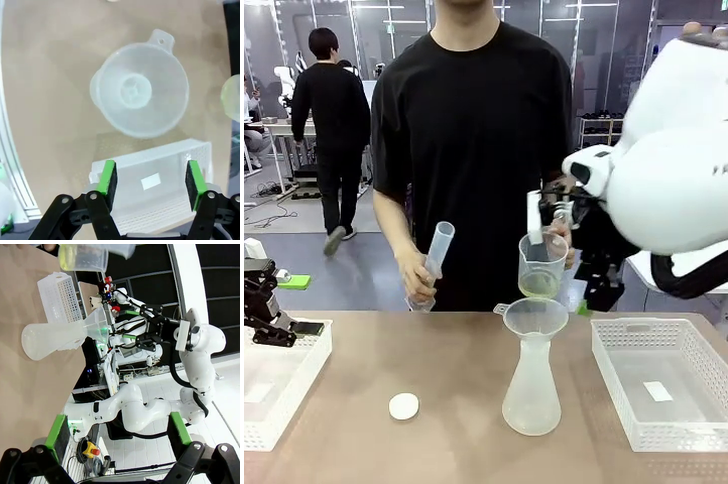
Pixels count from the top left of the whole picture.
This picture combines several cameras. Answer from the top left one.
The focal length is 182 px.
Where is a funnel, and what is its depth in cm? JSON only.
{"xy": [139, 97], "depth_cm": 24.0}
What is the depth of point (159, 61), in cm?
19.9
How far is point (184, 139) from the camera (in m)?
0.475
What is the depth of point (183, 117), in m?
0.460
